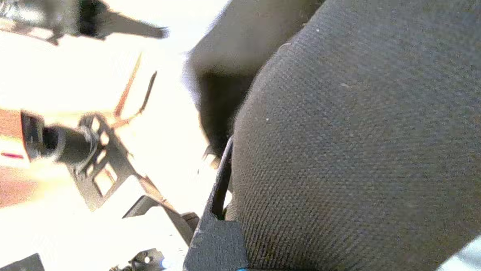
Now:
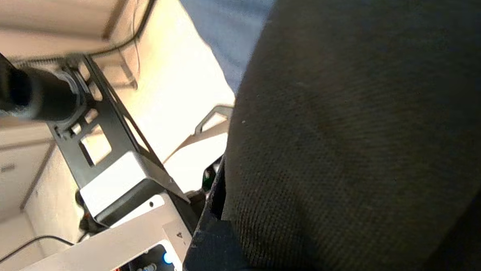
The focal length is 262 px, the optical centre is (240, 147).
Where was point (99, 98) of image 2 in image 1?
[106, 143]
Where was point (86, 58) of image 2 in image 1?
[98, 116]
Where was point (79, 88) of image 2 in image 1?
[91, 137]
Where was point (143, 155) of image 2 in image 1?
[141, 179]
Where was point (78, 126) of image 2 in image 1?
[91, 166]
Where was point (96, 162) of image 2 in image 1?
[104, 194]
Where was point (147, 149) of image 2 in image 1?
[144, 177]
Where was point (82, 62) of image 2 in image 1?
[95, 119]
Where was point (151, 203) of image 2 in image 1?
[147, 217]
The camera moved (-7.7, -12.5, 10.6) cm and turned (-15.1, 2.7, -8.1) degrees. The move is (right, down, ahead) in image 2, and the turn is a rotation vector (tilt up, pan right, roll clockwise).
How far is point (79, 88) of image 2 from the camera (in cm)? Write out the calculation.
Match in image 1: (91, 137)
Lens distortion: small
Corrected for the turn = (91, 137) rotated by (15.1, -2.7, 8.1) degrees = (73, 40)
Disparity in y = 40 - 88 = -48 px
Pixels from centre = 40 - 147 = -107 px
Depth = (focal length * move down - pixels from centre * move ahead) / disparity = (262 * (-12.5) - (-107) * 10.6) / (-48) = (-3275 - (-1134.2)) / (-48) = -2140.8 / (-48) = 44.6 cm
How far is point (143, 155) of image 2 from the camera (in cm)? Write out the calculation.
Match in image 1: (141, 179)
Lens distortion: small
Corrected for the turn = (141, 179) rotated by (15.1, -2.7, 8.1) degrees = (127, 94)
Disparity in y = 94 - 155 = -61 px
Pixels from centre = 94 - 147 = -53 px
Depth = (focal length * move down - pixels from centre * move ahead) / disparity = (262 * (-12.5) - (-53) * 10.6) / (-61) = (-3275 - (-561.8)) / (-61) = -2713.2 / (-61) = 44.5 cm
